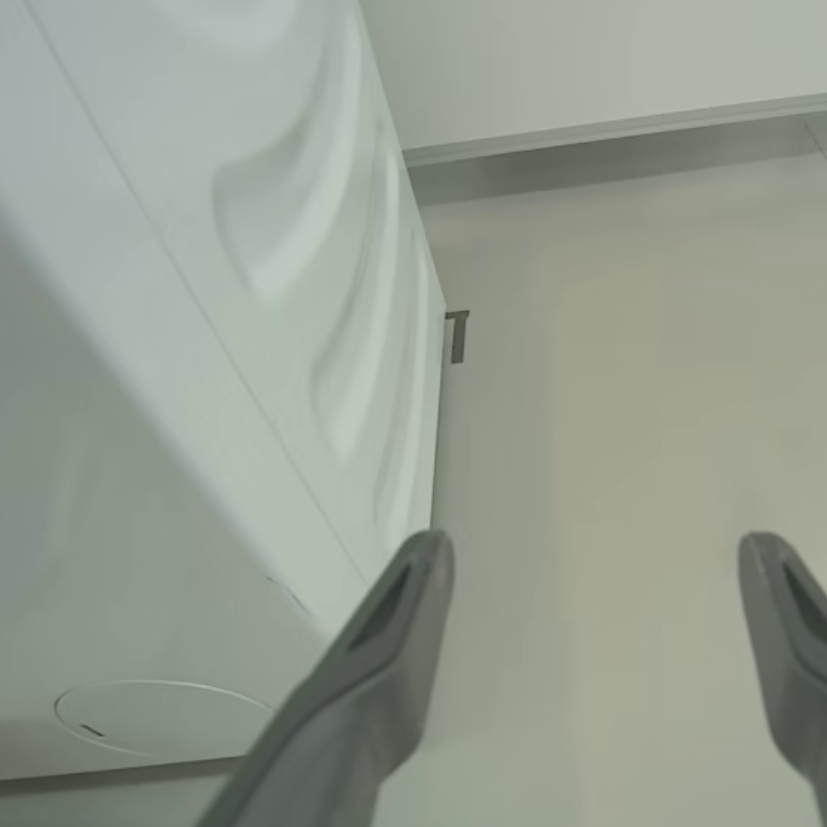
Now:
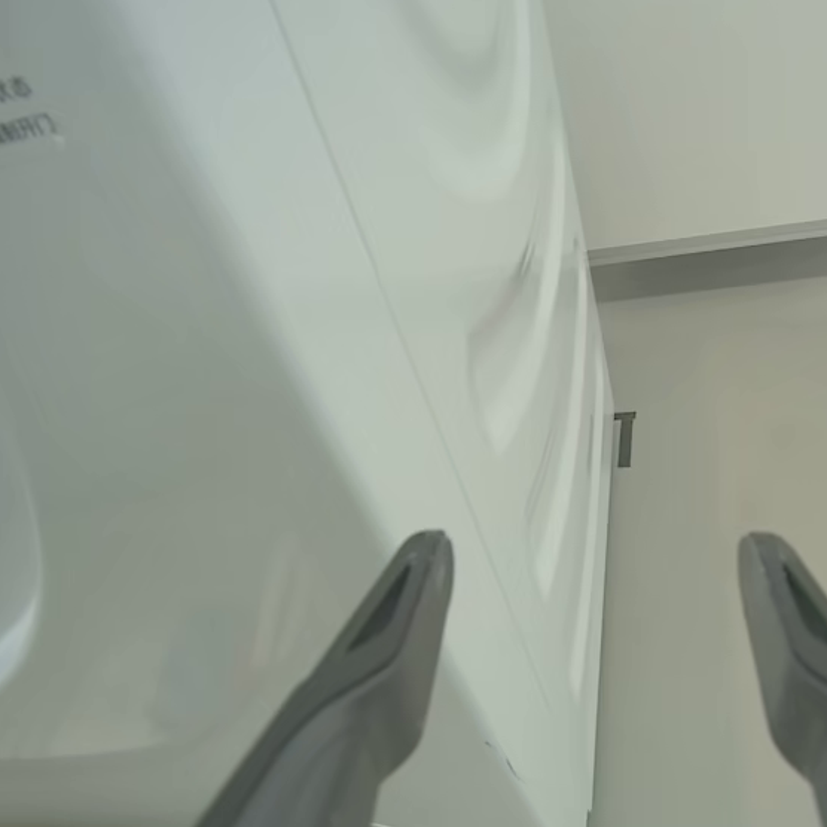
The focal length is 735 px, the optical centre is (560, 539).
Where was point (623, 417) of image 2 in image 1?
[456, 316]
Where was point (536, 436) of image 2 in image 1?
[326, 305]
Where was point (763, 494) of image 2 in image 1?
[591, 382]
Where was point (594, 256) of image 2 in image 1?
[421, 151]
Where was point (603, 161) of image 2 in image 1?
[419, 47]
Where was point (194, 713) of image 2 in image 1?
out of view
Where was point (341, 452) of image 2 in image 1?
[39, 258]
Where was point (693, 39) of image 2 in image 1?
out of view
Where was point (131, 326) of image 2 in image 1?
out of view
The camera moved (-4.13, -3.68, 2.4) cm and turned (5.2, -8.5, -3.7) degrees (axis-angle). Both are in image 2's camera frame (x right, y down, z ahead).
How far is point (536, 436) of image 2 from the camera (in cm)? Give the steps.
Same point in image 1: (326, 305)
Lens distortion: small
Corrected for the turn = (326, 305) rotated by (-5.2, 8.5, 3.7) degrees = (458, 373)
Parallax in x = 458 - 536 = -78 px
Pixels from centre = 458 - 560 = -102 px
Depth = (focal length * move right - pixels from centre * move ahead) / parallax = (735 * (-4.13) - (-102) * 2.4) / (-78) = (-3035.55 - (-244.8)) / (-78) = -2790.75 / (-78) = 35.8 cm
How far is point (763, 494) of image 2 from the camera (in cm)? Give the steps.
Same point in image 1: (591, 382)
Lens distortion: small
Corrected for the turn = (591, 382) rotated by (-5.2, 8.5, 3.7) degrees = (708, 454)
Parallax in x = 708 - 763 = -55 px
Pixels from centre = 708 - 560 = 148 px
Depth = (focal length * move right - pixels from centre * move ahead) / parallax = (735 * (-4.13) - 148 * 2.4) / (-55) = (-3035.55 - 355.2) / (-55) = -3390.75 / (-55) = 61.6 cm
